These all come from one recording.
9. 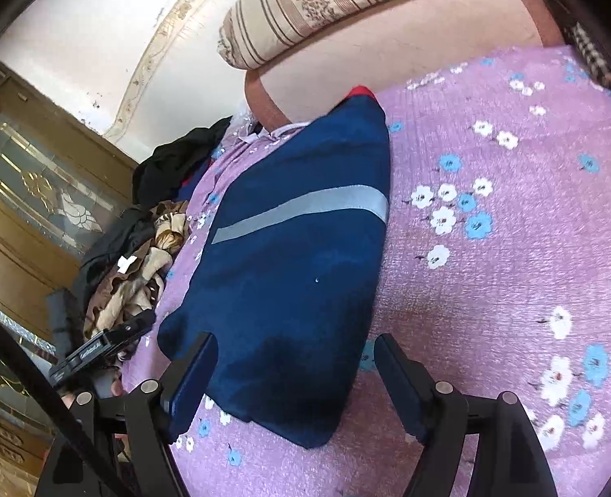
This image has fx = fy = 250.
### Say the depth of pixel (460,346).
0.126 metres

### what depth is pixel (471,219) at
0.167 metres

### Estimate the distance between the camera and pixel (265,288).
0.205 metres

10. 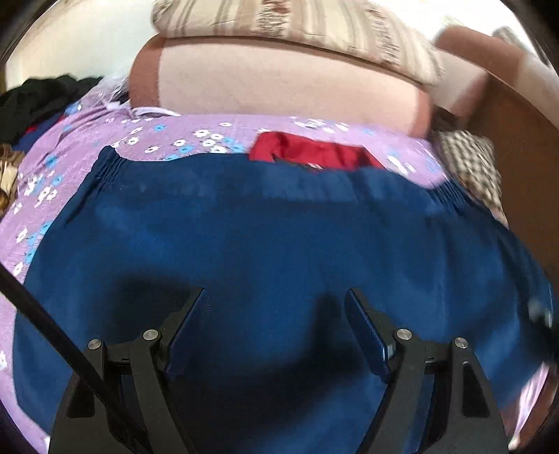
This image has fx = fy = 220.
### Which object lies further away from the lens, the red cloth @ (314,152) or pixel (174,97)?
Pixel (174,97)

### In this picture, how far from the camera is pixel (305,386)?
0.095 metres

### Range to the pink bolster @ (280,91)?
0.365 metres

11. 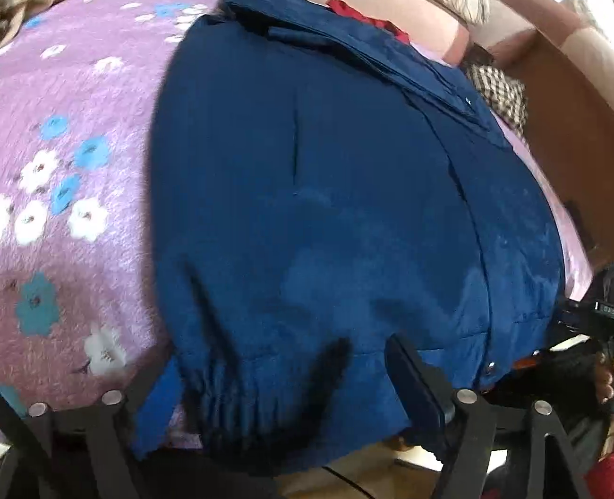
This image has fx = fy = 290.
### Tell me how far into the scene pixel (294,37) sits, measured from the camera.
0.236 metres

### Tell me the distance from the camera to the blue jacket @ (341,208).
0.155 metres

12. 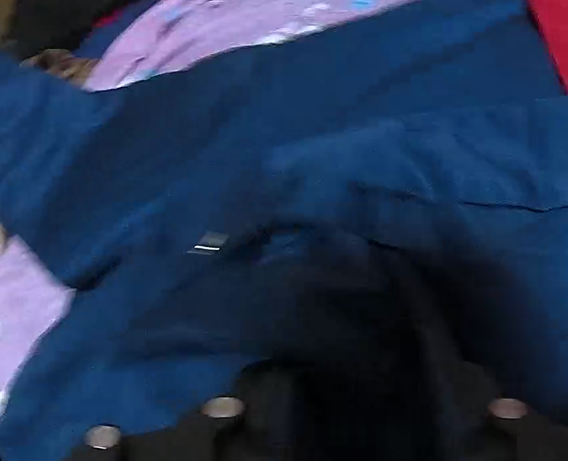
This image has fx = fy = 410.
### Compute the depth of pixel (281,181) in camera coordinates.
0.176 metres

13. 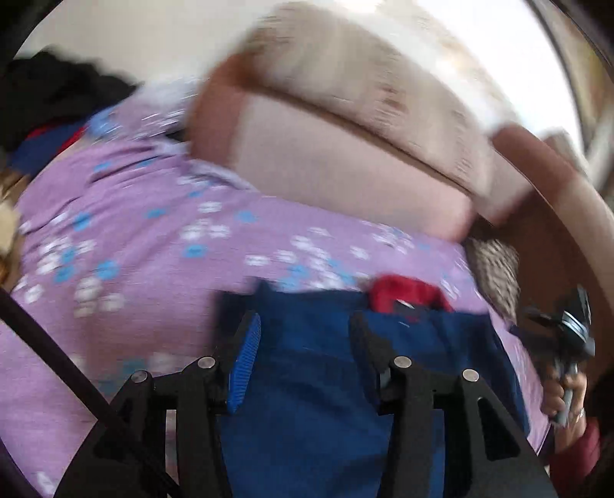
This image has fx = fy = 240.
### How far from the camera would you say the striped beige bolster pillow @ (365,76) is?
0.320 metres

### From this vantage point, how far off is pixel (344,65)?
0.299 metres

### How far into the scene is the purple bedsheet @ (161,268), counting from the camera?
0.228 metres

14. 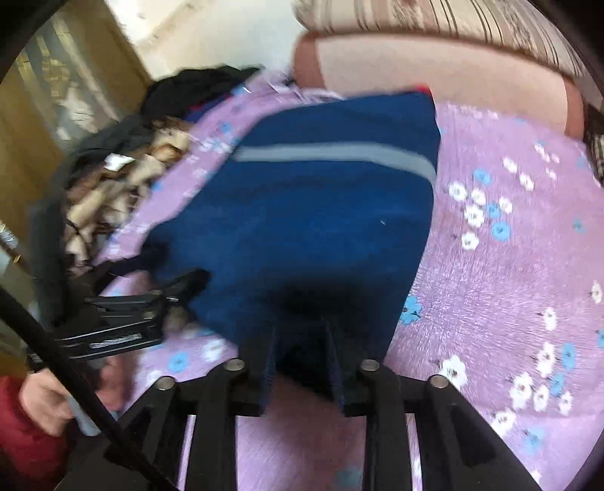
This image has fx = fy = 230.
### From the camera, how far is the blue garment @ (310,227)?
0.162 metres

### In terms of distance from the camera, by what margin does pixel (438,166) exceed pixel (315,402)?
0.087 metres

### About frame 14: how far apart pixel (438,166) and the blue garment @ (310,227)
0.185 metres

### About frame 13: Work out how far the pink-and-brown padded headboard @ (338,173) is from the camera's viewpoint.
0.416 metres

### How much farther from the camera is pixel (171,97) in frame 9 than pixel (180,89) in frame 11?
0.635 metres

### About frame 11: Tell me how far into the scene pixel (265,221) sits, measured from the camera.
0.130 metres

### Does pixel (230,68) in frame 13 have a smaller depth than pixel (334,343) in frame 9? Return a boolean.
False

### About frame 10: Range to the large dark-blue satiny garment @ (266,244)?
0.151 metres

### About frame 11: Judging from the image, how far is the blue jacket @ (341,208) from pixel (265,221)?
0.046 metres

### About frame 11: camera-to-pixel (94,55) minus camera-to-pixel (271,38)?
-0.089 metres

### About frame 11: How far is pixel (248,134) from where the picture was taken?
0.152 metres

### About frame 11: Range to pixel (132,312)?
0.092 metres

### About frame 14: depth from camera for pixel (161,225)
0.242 metres

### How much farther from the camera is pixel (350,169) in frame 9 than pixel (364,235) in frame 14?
0.075 metres

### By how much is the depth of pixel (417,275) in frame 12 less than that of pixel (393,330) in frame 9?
0.031 metres

